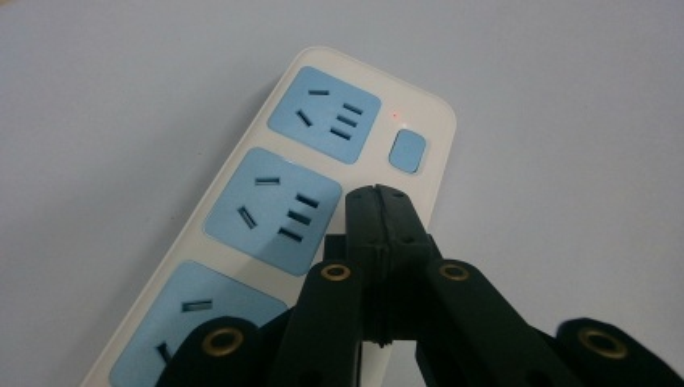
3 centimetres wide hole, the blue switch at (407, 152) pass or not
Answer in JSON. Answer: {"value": true}
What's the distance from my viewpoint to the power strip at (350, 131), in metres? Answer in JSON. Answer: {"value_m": 0.128}
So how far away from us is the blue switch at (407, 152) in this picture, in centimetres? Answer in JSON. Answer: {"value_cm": 13.0}
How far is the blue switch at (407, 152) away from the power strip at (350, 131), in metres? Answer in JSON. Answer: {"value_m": 0.022}
